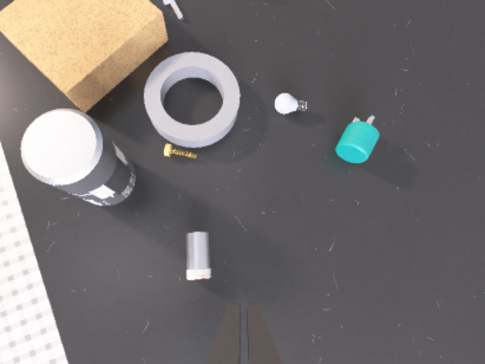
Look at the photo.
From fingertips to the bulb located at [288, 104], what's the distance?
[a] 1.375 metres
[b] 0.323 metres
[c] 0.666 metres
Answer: b
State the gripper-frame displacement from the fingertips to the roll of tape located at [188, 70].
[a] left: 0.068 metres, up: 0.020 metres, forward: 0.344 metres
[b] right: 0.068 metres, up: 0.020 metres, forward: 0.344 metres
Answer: a
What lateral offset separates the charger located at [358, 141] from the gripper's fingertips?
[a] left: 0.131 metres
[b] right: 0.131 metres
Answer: b
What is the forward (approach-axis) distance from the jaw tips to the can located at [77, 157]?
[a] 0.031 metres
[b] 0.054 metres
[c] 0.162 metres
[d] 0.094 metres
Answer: c
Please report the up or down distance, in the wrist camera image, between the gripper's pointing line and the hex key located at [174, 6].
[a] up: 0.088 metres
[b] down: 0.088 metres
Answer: a
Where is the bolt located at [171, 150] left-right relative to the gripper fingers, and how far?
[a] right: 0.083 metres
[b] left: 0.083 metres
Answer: b
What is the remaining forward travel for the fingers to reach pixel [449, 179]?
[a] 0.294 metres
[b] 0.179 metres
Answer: a
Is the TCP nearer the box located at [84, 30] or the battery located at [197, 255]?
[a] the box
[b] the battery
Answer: b
